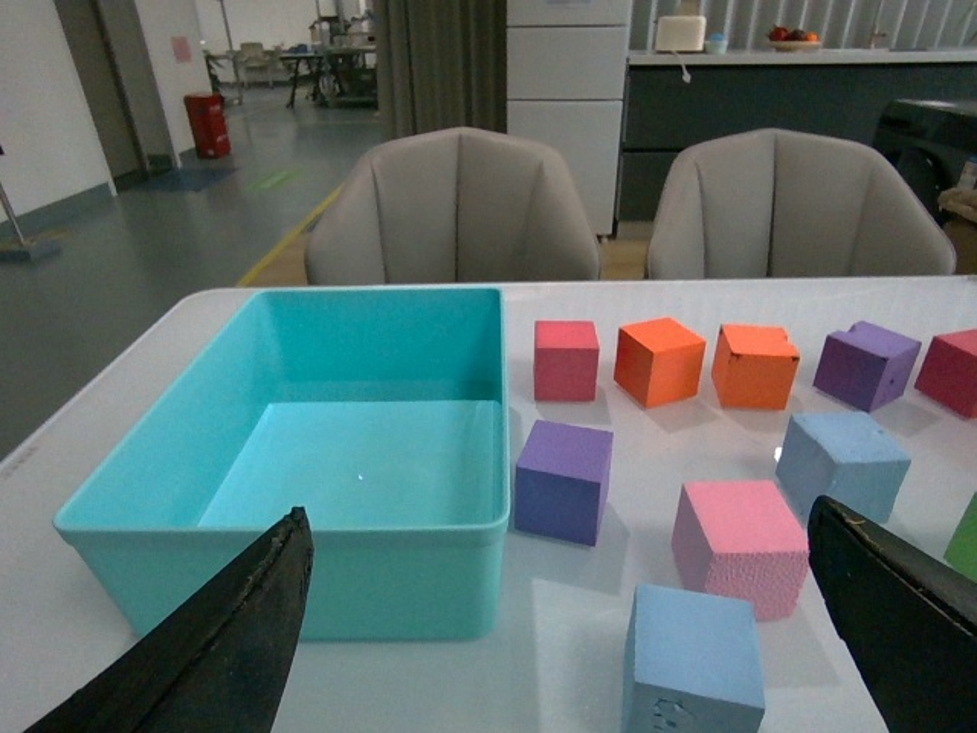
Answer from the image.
**Question:** I'm aiming for the rough blue block near x=840, y=454: left or right from here? Tell me briefly.
**Answer:** Right!

**Question:** In the direction the fingers point, how far is the rough blue block near x=840, y=454 ahead of the jaws? Tell me briefly.
**Answer:** 256 mm or so.

